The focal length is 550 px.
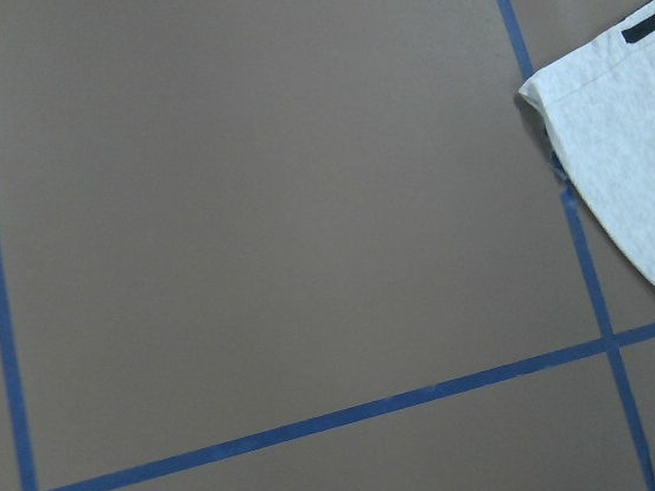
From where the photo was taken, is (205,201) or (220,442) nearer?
(220,442)

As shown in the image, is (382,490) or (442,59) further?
(442,59)

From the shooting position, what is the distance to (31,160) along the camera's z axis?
389mm

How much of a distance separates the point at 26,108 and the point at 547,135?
382 mm

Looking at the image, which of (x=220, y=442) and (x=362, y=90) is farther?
(x=362, y=90)

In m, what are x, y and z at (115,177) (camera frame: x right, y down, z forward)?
(-0.149, -0.048, 0.391)

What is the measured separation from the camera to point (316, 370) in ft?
1.246

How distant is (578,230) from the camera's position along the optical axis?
409mm

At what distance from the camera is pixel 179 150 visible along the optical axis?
397 millimetres

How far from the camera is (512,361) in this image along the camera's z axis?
1.280 feet

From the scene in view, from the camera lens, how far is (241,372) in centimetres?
37.6

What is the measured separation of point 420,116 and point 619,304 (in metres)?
0.201

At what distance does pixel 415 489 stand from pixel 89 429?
22.2 centimetres

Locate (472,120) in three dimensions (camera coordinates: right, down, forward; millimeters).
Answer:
(110, -94, 417)

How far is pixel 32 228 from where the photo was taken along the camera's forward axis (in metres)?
0.381

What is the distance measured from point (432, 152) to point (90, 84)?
0.253 meters

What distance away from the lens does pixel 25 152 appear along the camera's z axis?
389mm

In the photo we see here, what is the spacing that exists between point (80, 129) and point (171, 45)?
9.0 centimetres

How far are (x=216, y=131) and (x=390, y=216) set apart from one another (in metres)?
0.141

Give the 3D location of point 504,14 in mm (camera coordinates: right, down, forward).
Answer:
(139, -181, 432)

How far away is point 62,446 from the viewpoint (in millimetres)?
361
